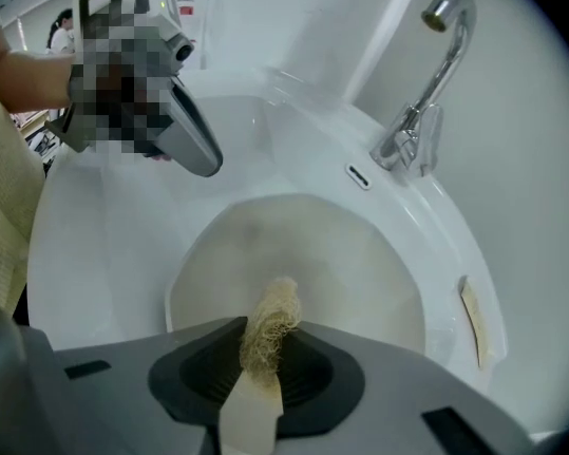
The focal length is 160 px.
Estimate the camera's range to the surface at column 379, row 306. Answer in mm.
It's roughly 226 mm from the lens.

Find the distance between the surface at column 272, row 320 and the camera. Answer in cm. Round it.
Looks like 8 cm.

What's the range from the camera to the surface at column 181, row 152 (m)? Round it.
0.10 m.

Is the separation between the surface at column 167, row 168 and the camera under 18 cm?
no

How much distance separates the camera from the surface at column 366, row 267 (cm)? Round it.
26 cm from the camera.

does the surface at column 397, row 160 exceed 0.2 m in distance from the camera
yes

